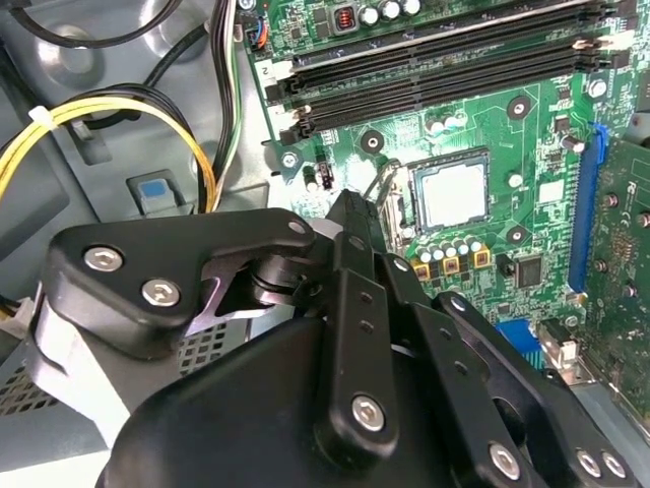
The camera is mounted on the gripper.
From where the picture was taken, the chip at column 526, row 268 is about 25 cm away.
